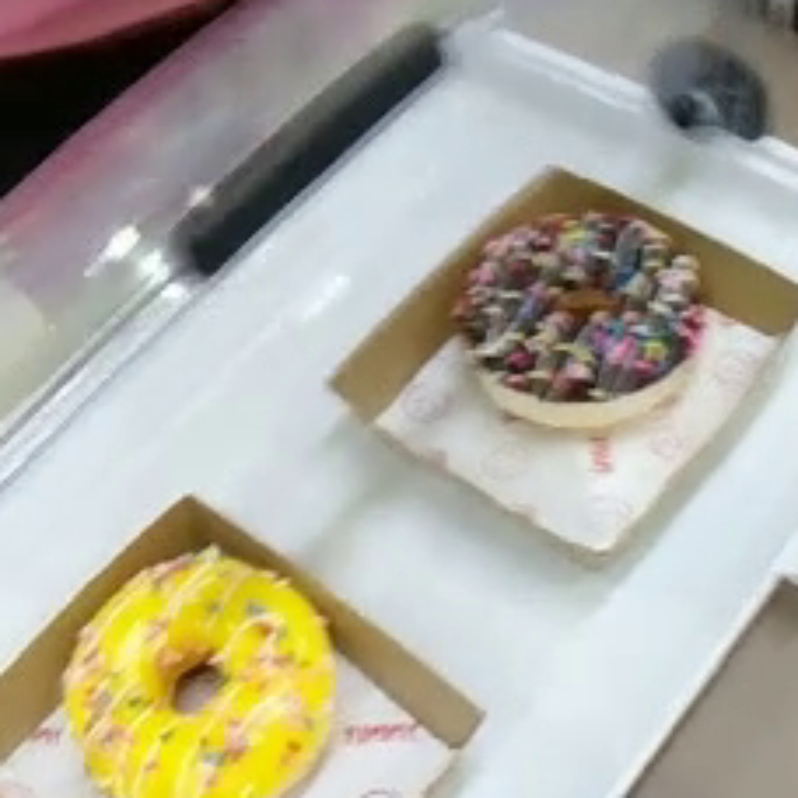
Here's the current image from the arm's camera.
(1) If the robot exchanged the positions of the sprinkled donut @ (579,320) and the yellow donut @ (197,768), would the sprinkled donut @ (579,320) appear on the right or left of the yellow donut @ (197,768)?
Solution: left
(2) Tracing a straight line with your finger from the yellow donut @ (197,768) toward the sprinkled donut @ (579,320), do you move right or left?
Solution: right
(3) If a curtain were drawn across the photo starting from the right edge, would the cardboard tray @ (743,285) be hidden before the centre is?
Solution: yes
